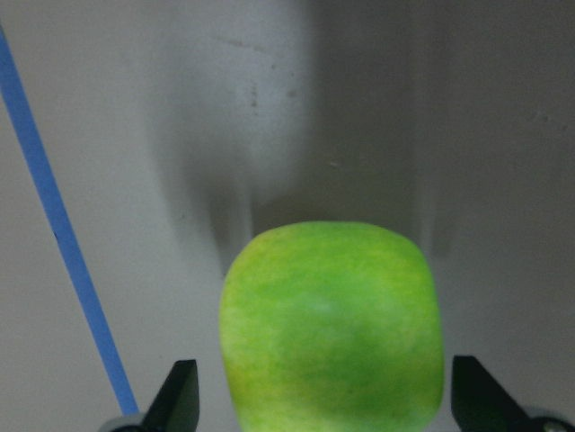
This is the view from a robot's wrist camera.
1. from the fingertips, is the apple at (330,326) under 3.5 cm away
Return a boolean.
False
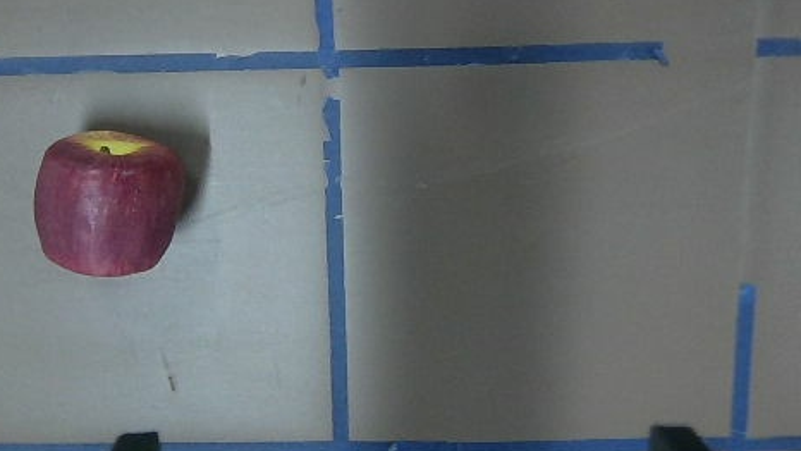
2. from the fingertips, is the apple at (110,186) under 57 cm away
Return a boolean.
True
